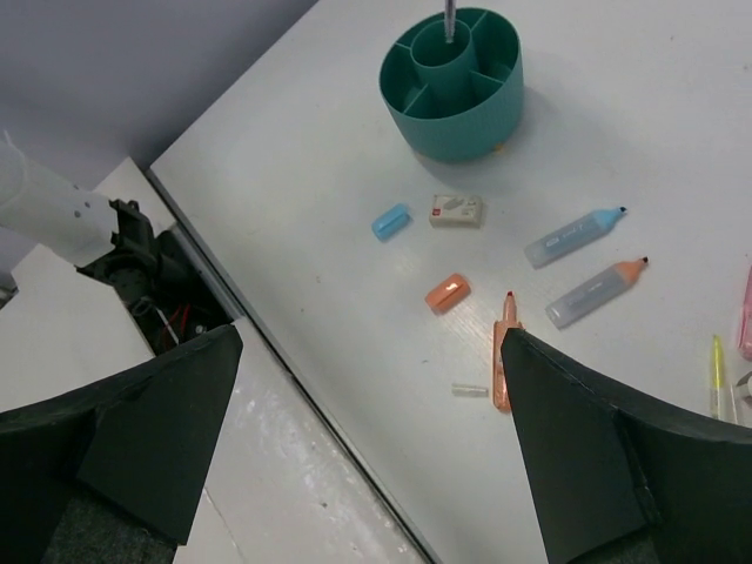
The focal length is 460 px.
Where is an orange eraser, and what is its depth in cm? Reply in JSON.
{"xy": [452, 290], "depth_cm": 46.7}
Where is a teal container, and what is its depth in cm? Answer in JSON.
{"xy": [452, 94], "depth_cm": 47.4}
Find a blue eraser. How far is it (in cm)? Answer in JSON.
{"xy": [395, 217], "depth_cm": 52.3}
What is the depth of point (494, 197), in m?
0.50
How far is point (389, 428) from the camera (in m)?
0.45
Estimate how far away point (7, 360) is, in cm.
68.1
